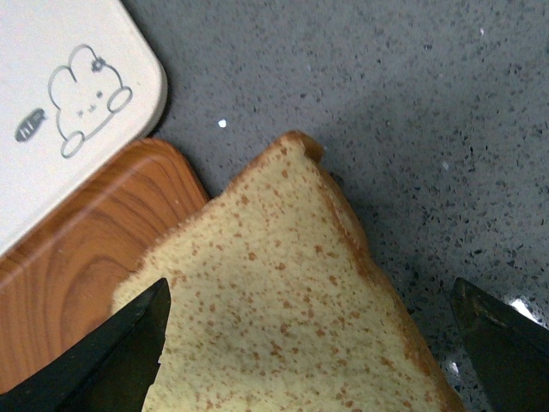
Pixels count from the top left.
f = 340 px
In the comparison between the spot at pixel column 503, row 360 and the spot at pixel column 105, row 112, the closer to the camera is the spot at pixel column 503, row 360.
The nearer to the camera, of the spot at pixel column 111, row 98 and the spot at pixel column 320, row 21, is the spot at pixel column 320, row 21.
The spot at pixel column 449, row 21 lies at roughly sixteen centimetres from the camera.
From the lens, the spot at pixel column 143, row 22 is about twenty-three centimetres away.
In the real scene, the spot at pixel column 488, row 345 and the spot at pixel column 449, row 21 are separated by fifteen centimetres, point to point.
